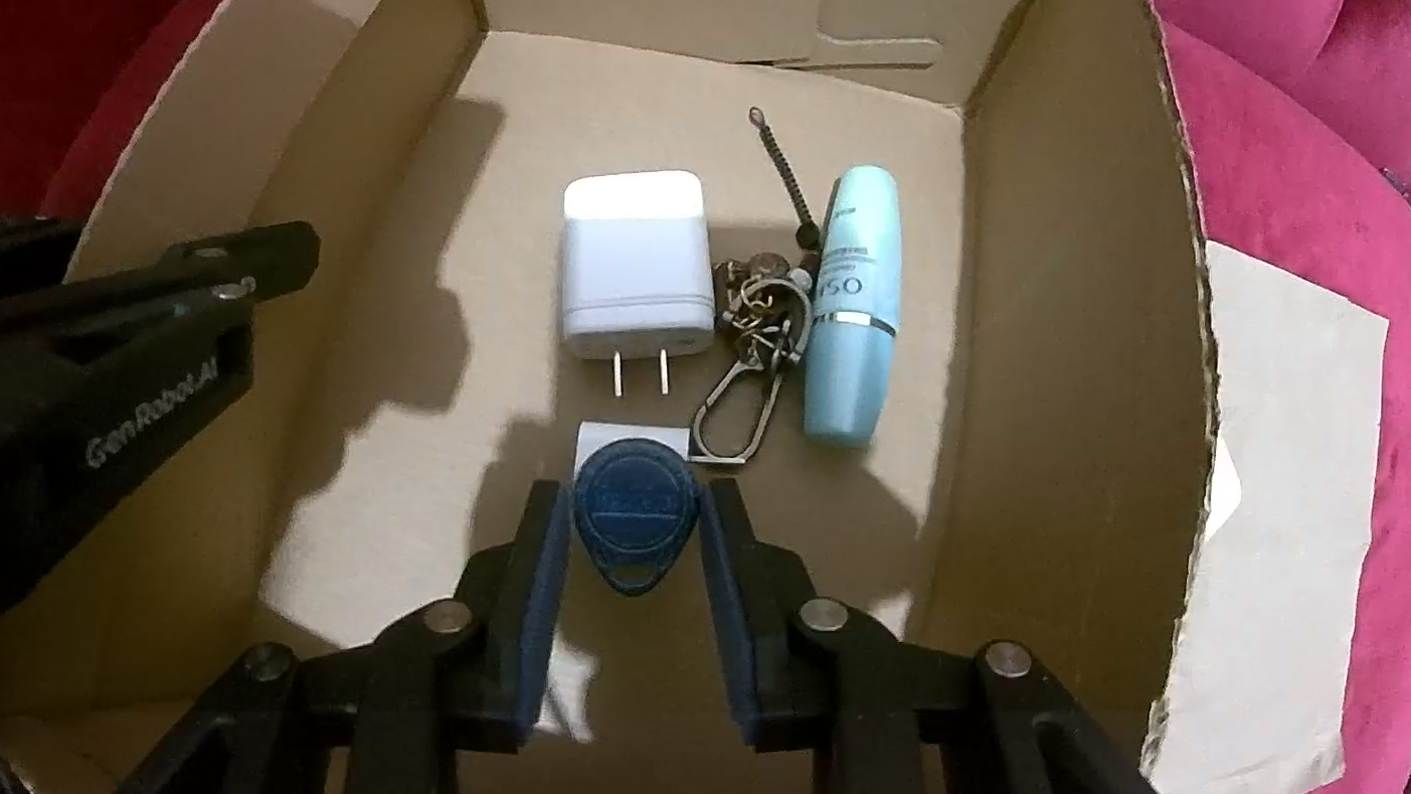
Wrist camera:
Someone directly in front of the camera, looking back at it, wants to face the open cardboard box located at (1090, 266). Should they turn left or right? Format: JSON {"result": "left"}
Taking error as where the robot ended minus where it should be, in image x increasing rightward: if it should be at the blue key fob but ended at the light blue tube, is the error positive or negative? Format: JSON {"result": "positive"}
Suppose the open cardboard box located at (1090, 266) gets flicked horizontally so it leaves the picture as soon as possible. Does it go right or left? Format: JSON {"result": "right"}
